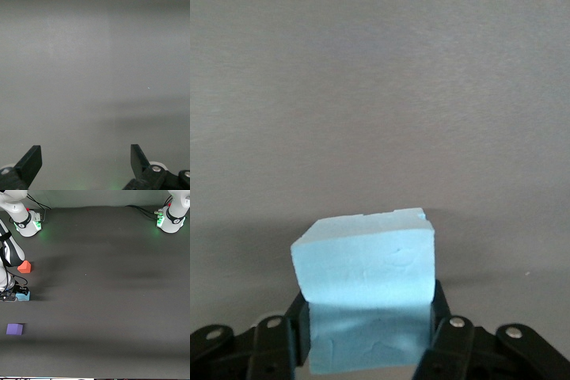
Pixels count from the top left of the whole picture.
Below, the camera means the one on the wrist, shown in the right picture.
range to the blue block @ <366, 270>:
12.9 cm
line length the blue block @ <366, 270> to the spot at pixel <199, 142>:
13.9 cm
range offset the spot at pixel <199, 142> behind the spot at pixel <303, 360>:
6.3 cm
sensor-to-spot at pixel <489, 173> distance:
19.4 cm
the spot at pixel <194, 39> camera distance:
18.4 cm
range to the spot at pixel <522, 138>:
19.1 cm
measured distance the spot at pixel <194, 39> to the spot at pixel <303, 360>:
18.8 cm
